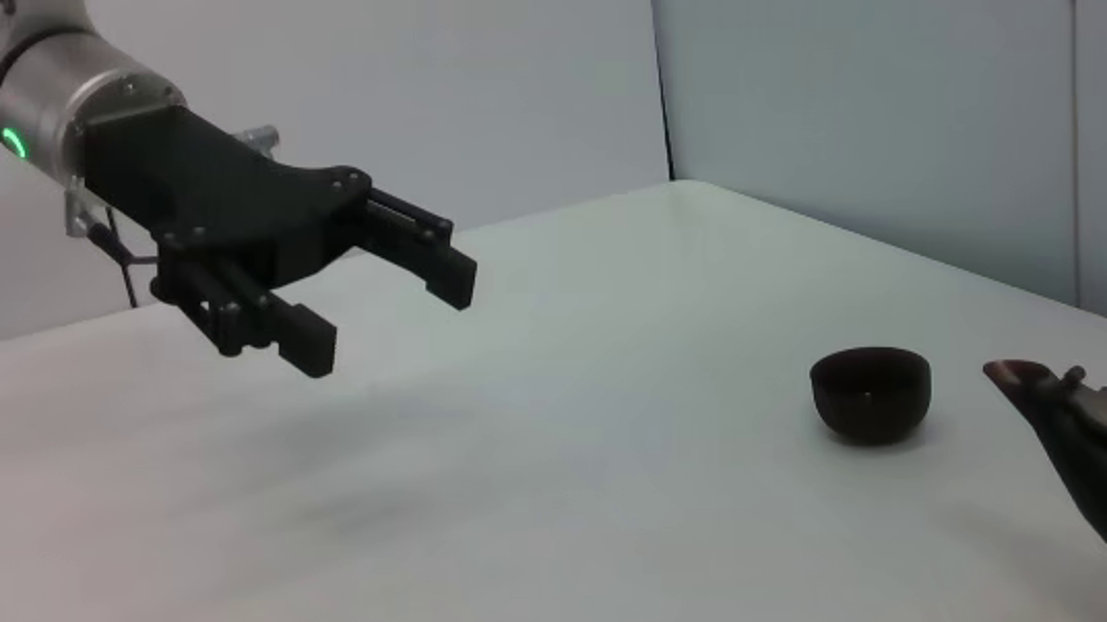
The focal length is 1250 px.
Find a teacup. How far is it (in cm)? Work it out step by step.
Position in the image: (872, 391)
Endpoints: (814, 396), (930, 396)
Apparent size = 930 - 814 = 116 px
True size ≈ 4.8 cm
Distance = focal length × true size / apparent size = 1250 × 4.8 / 116 = 51.7 cm
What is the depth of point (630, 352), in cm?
65.9
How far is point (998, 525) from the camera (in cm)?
46.0
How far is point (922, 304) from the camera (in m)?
0.681
